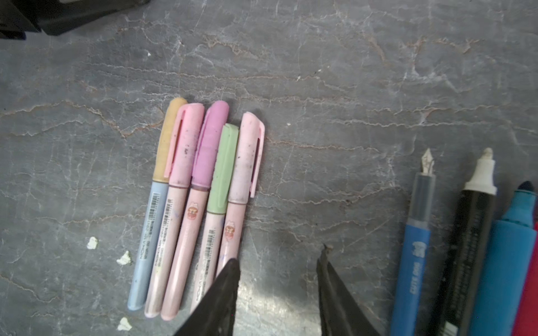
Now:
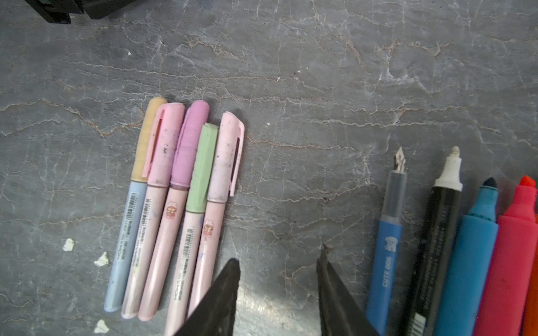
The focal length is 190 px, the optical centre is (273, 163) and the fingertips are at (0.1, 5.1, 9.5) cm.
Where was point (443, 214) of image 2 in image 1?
[476, 219]
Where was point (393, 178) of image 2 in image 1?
[421, 180]
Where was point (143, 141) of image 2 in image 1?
[164, 141]
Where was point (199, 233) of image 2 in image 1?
[220, 234]
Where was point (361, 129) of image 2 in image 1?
[385, 129]
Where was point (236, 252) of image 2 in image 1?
[257, 253]
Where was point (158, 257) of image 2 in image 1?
[180, 257]
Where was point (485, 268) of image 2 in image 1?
[522, 276]
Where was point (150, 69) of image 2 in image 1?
[169, 70]
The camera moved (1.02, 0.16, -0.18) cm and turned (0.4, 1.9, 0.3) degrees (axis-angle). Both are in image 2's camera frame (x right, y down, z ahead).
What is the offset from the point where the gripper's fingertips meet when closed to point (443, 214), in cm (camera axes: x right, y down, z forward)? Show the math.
In image 1: (476, 219)
Lens distortion: small
Corrected for the turn = (476, 219) rotated by (-0.4, -1.9, -0.3) degrees = (464, 218)
Disparity in x = 464 - 443 = 21 px
Pixels from centre = 464 - 273 = 191 px
Depth = (focal length * move right - pixels from centre * move ahead) / disparity = (190 * 1.02 - 191 * (-0.18)) / 21 = (193.8 - (-34.38)) / 21 = 228.18 / 21 = 10.9 cm
Right of the camera = (x - centre x) * depth / focal length = (443 - 273) * 10.9 / 190 = 9.8 cm
Down from the camera = (y - centre y) * depth / focal length = (214 - 163) * 10.9 / 190 = 2.9 cm
Offset = (right, down, depth) - fingertips = (9.8, 2.9, 10.9) - (0.1, 5.1, 9.5) = (9.7, -2.2, 1.4) cm
Between the fingers? no
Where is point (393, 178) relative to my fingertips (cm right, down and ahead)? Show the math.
In image 1: (421, 180)
Lens distortion: small
Corrected for the turn = (421, 180) rotated by (-0.4, -1.9, -0.3) degrees = (411, 180)
Disparity in x = 411 - 393 = 18 px
Pixels from centre = 411 - 273 = 138 px
Depth = (focal length * move right - pixels from centre * move ahead) / disparity = (190 * 1.02 - 138 * (-0.18)) / 18 = (193.8 - (-24.84)) / 18 = 218.64 / 18 = 12.1 cm
Right of the camera = (x - centre x) * depth / focal length = (393 - 273) * 12.1 / 190 = 7.6 cm
Down from the camera = (y - centre y) * depth / focal length = (178 - 163) * 12.1 / 190 = 1.0 cm
Offset = (right, down, depth) - fingertips = (7.6, 1.0, 12.1) - (0.1, 5.1, 9.5) = (7.5, -4.1, 2.6) cm
Between the fingers? no
